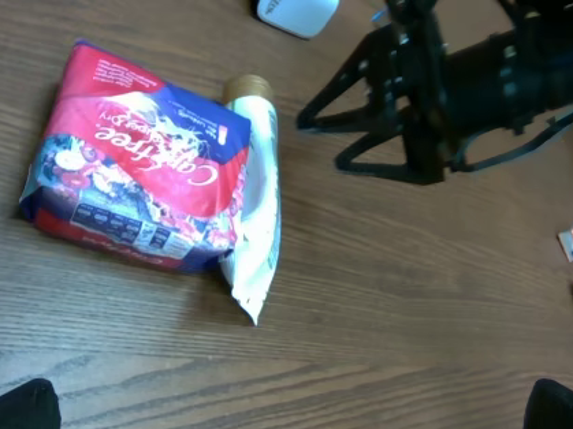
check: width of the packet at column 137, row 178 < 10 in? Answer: Yes
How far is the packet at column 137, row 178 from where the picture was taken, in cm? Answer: 27.8
